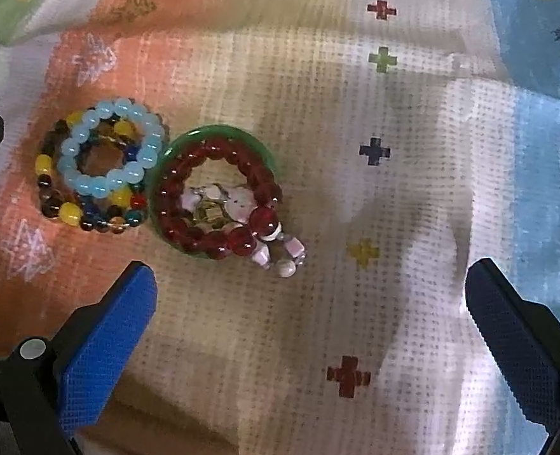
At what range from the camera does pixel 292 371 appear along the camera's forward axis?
17.5cm

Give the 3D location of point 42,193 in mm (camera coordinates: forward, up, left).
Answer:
(205, 14, 144)

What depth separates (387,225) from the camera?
0.19 metres

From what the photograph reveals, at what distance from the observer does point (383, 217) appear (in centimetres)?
18.8

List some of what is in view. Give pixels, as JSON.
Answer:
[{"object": "green bangle", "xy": [224, 133]}, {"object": "dark red bead bracelet", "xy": [217, 196]}]

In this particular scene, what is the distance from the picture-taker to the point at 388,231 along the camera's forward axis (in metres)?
0.18

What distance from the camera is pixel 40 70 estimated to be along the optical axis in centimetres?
23.4

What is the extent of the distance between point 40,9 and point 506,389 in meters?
0.44

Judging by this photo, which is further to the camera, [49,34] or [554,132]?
[49,34]

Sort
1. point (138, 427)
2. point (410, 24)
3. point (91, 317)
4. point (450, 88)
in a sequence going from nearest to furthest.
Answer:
1. point (91, 317)
2. point (138, 427)
3. point (450, 88)
4. point (410, 24)

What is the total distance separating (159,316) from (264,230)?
72 mm

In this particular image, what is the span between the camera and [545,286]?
0.562 ft

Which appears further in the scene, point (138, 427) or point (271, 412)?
point (271, 412)

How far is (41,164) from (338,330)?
0.20 meters

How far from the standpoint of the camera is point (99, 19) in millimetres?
254

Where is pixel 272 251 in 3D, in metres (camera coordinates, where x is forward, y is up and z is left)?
(0.191, -0.012, 0.004)

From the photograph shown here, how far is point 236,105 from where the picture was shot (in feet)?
0.72

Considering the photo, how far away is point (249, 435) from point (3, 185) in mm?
210
